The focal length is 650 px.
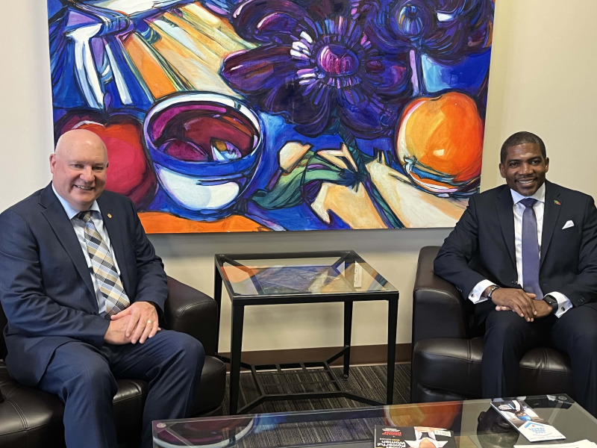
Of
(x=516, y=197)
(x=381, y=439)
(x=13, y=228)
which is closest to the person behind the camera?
(x=381, y=439)

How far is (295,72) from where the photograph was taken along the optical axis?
11.0 feet

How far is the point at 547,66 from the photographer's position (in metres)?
3.69

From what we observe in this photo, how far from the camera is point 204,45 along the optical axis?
3234mm

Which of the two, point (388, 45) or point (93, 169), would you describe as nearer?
point (93, 169)

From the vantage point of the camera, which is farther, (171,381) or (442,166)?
(442,166)

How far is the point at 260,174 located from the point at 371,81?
76cm

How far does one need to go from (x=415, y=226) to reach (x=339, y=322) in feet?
2.29

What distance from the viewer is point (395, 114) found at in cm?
350

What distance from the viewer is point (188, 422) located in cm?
221

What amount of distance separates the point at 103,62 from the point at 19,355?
4.71 ft

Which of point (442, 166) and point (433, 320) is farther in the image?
point (442, 166)

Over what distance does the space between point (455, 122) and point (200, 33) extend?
1.44 meters

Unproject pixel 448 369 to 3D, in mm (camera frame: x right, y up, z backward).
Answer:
(652, -636, -2850)

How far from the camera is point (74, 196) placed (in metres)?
2.67

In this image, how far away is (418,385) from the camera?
2.97m

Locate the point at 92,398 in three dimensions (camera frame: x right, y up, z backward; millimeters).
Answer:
(-726, -615, -2309)

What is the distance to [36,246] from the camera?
8.54 ft

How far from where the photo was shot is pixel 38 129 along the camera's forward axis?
3227mm

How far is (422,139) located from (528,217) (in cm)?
71

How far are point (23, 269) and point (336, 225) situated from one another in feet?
5.39

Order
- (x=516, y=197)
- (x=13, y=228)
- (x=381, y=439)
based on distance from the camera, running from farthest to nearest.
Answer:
(x=516, y=197)
(x=13, y=228)
(x=381, y=439)

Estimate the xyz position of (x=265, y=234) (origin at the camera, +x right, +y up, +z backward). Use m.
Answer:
(-0.18, -0.06, -3.57)
